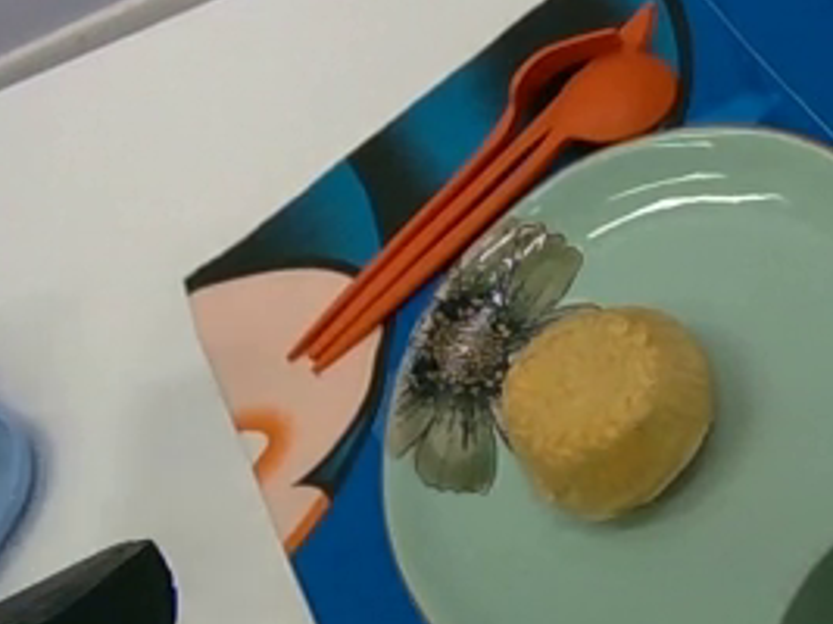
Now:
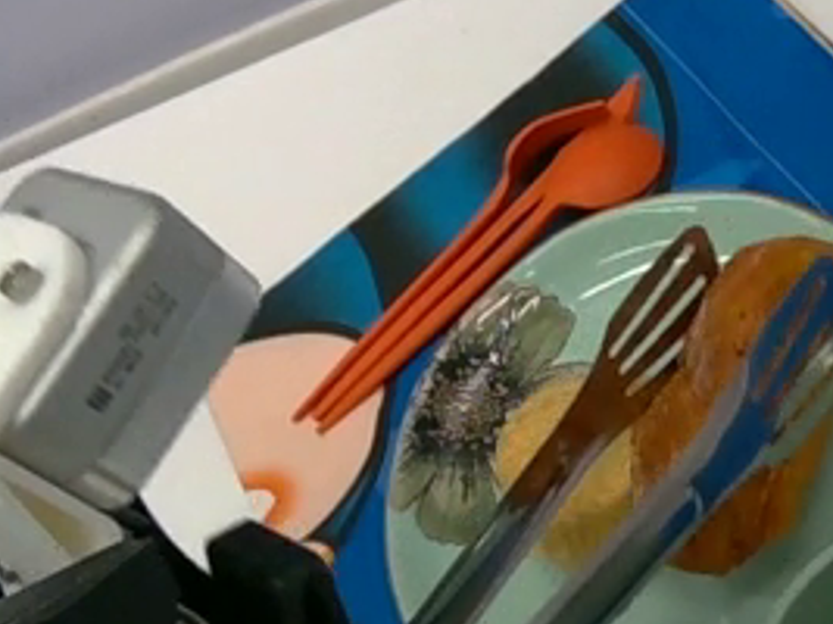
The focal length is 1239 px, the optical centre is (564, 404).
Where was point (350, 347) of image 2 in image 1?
[348, 284]
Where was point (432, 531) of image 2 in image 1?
[430, 478]
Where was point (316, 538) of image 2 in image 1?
[311, 482]
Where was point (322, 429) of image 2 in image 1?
[318, 368]
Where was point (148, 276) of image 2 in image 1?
moved
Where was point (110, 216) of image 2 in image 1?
moved
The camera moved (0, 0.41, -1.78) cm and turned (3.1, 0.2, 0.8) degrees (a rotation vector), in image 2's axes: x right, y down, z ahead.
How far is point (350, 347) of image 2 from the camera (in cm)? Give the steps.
In image 1: (348, 284)
Lens distortion: small
Corrected for the turn = (348, 284) rotated by (-3.1, -0.2, -0.8) degrees = (343, 354)
Shift in x = 343 − 350 = -7 px, too small to triangulate
Depth by eye ≈ 50.3 cm
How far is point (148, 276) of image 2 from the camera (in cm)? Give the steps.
In image 1: it moved, so can't triangulate
Depth by eye ≈ 17.5 cm
